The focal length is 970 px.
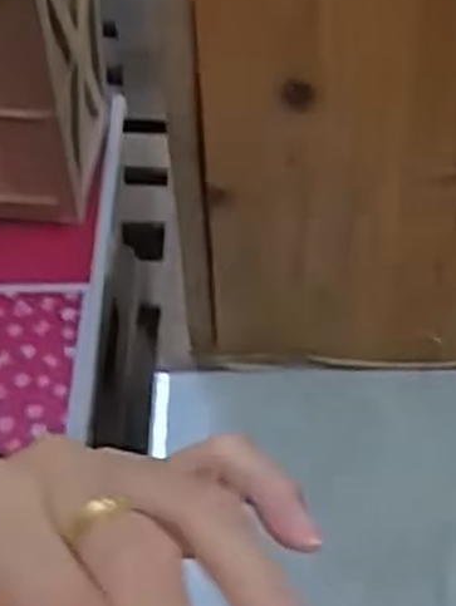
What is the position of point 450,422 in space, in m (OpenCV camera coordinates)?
(0.161, 0.086, 0.701)

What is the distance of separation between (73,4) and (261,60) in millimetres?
635

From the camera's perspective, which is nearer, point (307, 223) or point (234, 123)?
point (234, 123)

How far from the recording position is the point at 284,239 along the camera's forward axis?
2.055 ft

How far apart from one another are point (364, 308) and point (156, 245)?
106.5cm

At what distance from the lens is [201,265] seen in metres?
0.665

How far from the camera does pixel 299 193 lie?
23.50 inches

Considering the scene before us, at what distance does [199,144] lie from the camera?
591 mm

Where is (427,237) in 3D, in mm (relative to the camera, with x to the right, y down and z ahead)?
(128, -42, 616)

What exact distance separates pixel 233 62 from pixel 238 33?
0.022 m

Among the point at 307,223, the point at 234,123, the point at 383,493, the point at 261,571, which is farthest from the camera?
the point at 383,493

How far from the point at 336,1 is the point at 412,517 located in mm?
365

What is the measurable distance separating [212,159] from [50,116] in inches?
19.85

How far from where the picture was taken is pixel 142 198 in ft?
5.456

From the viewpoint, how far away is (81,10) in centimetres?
112.1

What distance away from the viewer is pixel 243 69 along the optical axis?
52.3 centimetres

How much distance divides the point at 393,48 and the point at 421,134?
0.067 meters

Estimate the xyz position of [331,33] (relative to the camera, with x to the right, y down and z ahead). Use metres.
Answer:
(0.052, -0.137, 0.491)

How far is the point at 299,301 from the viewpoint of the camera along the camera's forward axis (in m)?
0.669

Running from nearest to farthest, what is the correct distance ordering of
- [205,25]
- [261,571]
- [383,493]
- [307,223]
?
[261,571] < [205,25] < [307,223] < [383,493]

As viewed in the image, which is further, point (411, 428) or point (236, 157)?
point (411, 428)

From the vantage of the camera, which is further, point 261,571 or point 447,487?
point 447,487

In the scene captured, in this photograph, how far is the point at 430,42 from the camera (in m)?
0.495
